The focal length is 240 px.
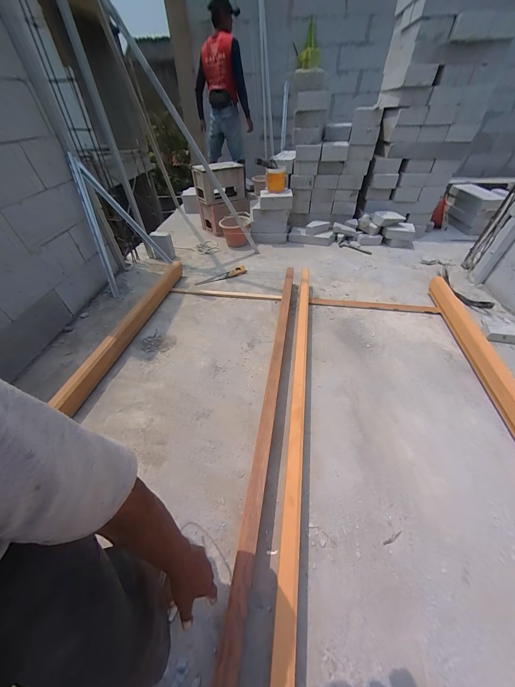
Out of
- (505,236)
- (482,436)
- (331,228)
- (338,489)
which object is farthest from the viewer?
(331,228)

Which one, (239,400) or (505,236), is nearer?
(239,400)

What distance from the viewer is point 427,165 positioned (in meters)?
1.971

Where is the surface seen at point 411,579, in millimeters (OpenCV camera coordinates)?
(420, 644, 647)

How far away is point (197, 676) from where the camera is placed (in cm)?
55.0

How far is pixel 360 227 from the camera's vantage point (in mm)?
2151

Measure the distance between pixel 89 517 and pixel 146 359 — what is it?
110.0 cm

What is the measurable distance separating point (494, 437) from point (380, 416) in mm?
424

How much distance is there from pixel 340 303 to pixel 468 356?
2.345 ft

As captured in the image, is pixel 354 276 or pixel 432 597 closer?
pixel 432 597

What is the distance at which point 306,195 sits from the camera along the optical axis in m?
2.152

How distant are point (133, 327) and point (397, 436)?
4.518 feet

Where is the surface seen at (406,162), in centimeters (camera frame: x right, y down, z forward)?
(124.4, -151.7, 198.6)

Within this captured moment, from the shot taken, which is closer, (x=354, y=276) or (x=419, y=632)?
(x=419, y=632)

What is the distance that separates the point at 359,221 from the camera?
215.1 cm

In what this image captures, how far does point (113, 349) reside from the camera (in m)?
1.167

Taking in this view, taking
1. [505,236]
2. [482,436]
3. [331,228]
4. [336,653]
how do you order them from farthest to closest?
1. [331,228]
2. [505,236]
3. [482,436]
4. [336,653]

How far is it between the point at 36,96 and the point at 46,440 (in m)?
2.110

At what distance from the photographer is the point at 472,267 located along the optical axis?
1.761m

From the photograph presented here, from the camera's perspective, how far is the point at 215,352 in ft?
4.195

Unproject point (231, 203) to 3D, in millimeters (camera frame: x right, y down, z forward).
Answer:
(-253, -1387, 2352)

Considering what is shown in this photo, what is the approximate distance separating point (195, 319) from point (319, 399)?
0.885 meters

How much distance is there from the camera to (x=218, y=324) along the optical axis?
4.706ft
